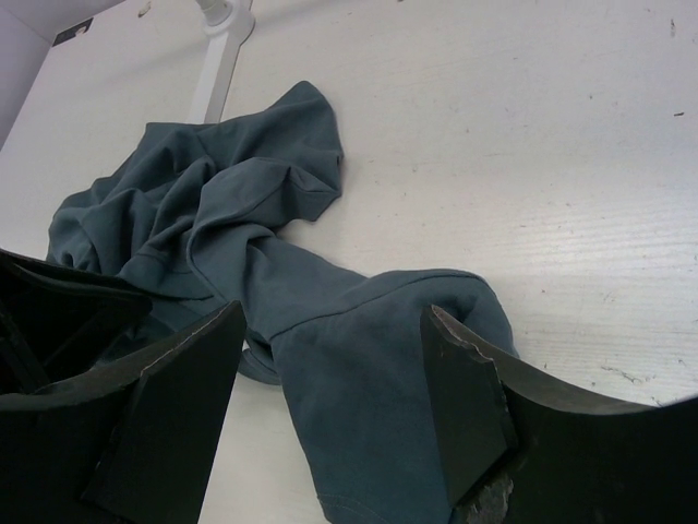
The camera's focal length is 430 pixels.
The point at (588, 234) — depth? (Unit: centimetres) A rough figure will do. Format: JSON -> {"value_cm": 25}
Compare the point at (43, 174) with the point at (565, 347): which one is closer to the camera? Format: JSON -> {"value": "point at (565, 347)"}
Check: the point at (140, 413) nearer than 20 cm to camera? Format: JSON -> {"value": true}
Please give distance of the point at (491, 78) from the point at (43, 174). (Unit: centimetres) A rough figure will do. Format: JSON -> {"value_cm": 62}
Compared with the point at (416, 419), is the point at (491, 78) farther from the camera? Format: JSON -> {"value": true}
